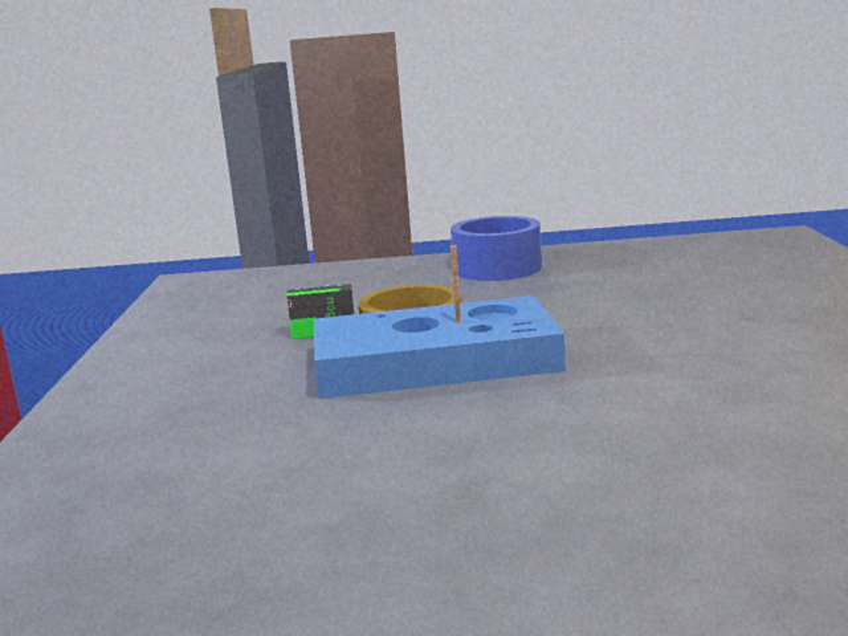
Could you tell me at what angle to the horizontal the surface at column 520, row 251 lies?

90 deg

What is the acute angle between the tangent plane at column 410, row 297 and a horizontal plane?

90 deg

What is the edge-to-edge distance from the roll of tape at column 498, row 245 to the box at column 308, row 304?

17.3 cm

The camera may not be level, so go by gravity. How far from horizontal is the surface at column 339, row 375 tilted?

90 deg

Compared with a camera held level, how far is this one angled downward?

18 deg

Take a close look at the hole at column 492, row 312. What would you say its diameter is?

4.1 cm

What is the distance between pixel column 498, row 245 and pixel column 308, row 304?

22.9 cm

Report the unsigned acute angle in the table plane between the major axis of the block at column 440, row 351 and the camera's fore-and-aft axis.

85 deg

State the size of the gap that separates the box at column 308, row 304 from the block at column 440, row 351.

4.4 cm

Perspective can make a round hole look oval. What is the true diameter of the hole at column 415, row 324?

3.9 cm

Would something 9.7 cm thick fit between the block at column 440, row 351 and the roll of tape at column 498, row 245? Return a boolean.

true

